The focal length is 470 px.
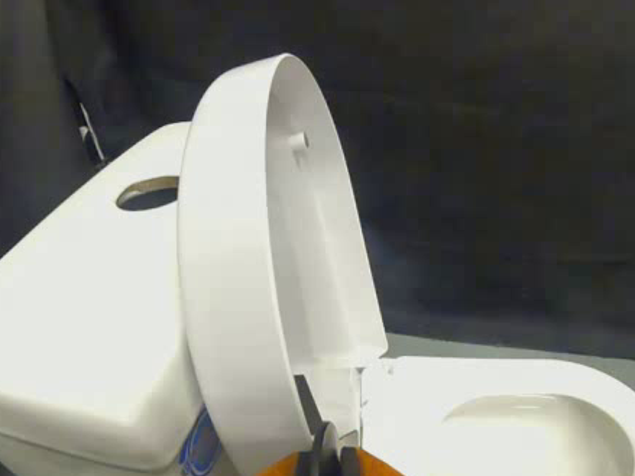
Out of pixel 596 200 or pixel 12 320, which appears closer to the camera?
pixel 12 320

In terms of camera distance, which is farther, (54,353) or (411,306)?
(411,306)

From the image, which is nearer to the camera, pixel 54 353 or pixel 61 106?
pixel 54 353

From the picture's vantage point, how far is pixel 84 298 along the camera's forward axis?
0.683 feet

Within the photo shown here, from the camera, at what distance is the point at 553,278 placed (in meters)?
1.081

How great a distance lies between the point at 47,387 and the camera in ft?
0.528

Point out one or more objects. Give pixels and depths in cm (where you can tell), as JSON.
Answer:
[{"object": "round flush button", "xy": [148, 194]}, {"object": "white cistern", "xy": [68, 339], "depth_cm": 18.5}, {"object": "toilet lid", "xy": [256, 268]}, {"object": "bowl", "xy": [531, 455]}]

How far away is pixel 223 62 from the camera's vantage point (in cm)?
87.4

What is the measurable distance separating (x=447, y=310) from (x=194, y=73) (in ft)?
2.988

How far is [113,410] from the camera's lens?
15.3cm

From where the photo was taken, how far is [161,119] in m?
0.993

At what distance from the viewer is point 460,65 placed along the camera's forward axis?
2.631ft

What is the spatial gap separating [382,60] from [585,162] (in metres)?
0.485

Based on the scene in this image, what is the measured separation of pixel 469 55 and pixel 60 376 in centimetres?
85.7

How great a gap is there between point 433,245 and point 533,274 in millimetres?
276

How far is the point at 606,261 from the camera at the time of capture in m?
1.018

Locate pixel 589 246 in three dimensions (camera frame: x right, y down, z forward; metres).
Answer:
(0.650, 0.013, 1.003)

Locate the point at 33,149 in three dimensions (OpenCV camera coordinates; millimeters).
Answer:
(-588, -222, 847)
